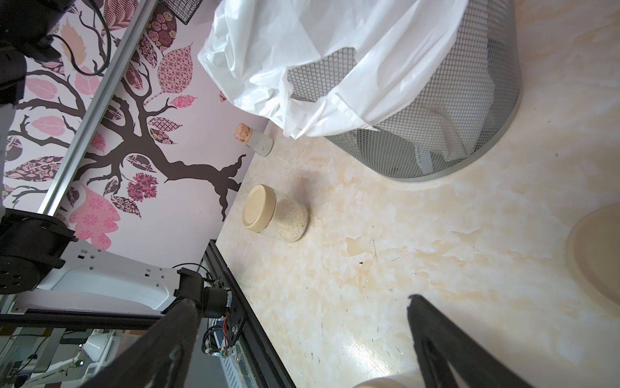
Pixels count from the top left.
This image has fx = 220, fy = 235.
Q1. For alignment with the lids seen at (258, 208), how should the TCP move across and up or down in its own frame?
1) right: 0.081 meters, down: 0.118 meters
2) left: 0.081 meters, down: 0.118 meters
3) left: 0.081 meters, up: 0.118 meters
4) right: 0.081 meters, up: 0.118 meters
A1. 2) left: 0.081 meters, down: 0.118 meters

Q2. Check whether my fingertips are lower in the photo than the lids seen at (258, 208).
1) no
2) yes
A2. 2) yes

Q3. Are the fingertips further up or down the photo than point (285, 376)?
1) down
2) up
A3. 2) up

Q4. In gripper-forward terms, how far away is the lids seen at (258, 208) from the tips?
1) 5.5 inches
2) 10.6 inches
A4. 2) 10.6 inches

